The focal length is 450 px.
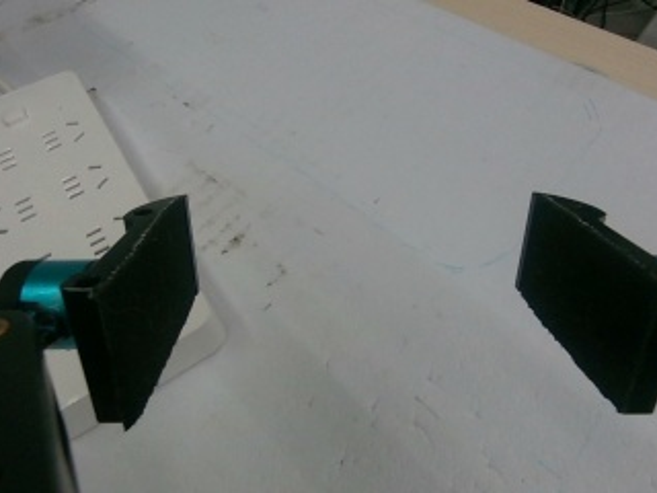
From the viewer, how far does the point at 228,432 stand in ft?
0.637

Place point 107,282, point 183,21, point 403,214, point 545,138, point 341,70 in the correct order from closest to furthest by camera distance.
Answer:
point 107,282, point 403,214, point 545,138, point 341,70, point 183,21

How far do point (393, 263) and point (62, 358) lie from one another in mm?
159

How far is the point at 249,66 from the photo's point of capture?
330 millimetres

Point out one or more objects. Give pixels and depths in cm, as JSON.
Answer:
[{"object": "power strip", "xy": [52, 196], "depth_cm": 23.1}]

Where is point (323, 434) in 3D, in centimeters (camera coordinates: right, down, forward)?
(-0.2, 8.1, 19.3)

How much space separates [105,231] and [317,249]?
0.107 meters

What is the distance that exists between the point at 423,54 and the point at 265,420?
275mm

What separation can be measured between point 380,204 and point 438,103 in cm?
9.6

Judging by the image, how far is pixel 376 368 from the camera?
20.7cm

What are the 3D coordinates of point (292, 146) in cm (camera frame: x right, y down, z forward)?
(-2.3, -6.4, 28.5)

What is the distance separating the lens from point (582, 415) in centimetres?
19.4

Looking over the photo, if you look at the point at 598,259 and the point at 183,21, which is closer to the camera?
the point at 598,259

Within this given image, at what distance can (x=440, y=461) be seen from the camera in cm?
18.6

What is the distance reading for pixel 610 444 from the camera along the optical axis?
0.188 meters

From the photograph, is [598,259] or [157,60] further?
[157,60]

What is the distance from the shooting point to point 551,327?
0.100 m

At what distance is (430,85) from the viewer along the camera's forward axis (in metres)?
0.313
